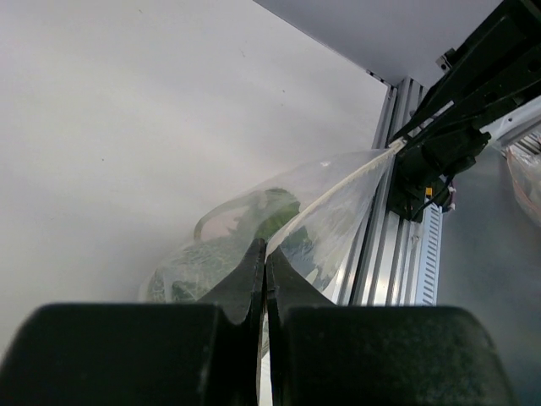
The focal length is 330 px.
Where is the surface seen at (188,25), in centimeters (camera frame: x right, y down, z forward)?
(-15.0, -32.6, 59.2)

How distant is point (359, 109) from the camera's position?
0.670m

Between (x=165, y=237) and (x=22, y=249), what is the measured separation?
0.146 meters

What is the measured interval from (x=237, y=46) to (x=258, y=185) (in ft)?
0.990

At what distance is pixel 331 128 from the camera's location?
0.613 m

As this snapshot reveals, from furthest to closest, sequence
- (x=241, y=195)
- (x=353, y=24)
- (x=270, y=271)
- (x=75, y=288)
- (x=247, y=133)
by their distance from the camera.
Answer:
(x=353, y=24) → (x=247, y=133) → (x=241, y=195) → (x=75, y=288) → (x=270, y=271)

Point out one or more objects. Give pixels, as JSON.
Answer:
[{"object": "zipper", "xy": [333, 189]}]

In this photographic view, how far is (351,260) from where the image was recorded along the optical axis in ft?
1.635

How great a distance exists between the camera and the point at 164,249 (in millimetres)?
399

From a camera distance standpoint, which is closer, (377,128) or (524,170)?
(377,128)

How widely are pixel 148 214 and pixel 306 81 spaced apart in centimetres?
41.3

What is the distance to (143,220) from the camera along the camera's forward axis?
0.405 meters

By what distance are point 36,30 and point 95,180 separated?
0.260 metres

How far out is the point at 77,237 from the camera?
36.8 centimetres

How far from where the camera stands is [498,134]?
489 mm

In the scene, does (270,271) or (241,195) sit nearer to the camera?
(270,271)

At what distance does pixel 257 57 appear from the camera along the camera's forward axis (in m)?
0.623

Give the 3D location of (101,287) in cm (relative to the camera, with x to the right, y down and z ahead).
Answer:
(-18.4, 8.8, 35.5)
